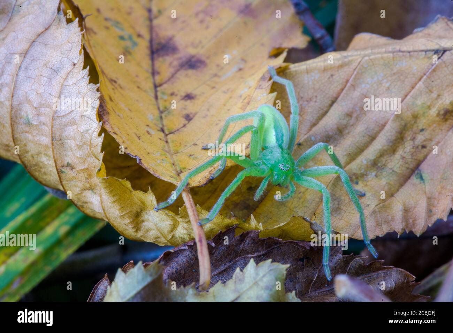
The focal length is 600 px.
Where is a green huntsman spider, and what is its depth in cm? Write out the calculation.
Position in the image: (277, 164)
Opposite edges: (221, 131), (377, 253)
Size in the image = sqrt((377 - 221)**2 + (253 - 131)**2) = 198 px
Physical size ~ 3.2 cm
Distance = focal length * physical size / size in the image = 600 * 3.2 / 198 = 9.7 cm
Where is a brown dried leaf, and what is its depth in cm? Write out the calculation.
Position in the image: (287, 254)
Opposite edges: (164, 253), (416, 283)
Size in the image = sqrt((416 - 164)**2 + (283 - 253)**2) = 254 px
Physical size ~ 3.5 cm
Distance = focal length * physical size / size in the image = 600 * 3.5 / 254 = 8.3 cm
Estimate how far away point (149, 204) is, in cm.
8.5
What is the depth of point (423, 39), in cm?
10.3
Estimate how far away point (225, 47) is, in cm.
11.0
